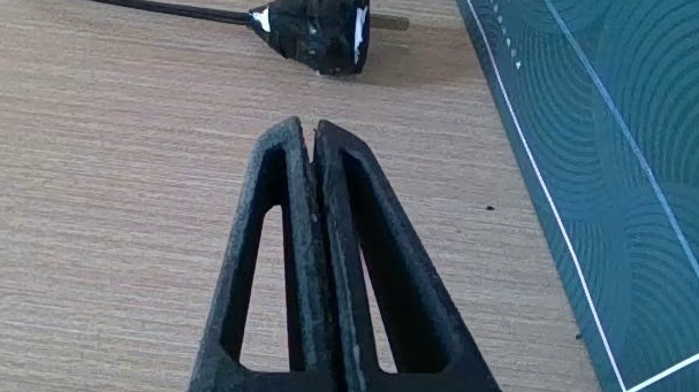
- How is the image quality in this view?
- The picture is evenly lit but a little soft and grainy.
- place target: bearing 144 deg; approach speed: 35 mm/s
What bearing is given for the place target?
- 144 degrees
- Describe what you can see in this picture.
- Your closed dark gripper fingers point across a light wood-grain surface toward a black plug with a cable, with a teal patterned mat on the right.
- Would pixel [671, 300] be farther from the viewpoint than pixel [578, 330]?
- no
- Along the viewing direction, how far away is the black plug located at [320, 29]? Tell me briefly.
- Roughly 26.8cm.
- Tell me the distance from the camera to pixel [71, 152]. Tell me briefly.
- Depth: 25.1cm.
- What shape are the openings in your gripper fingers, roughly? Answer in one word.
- Triangular
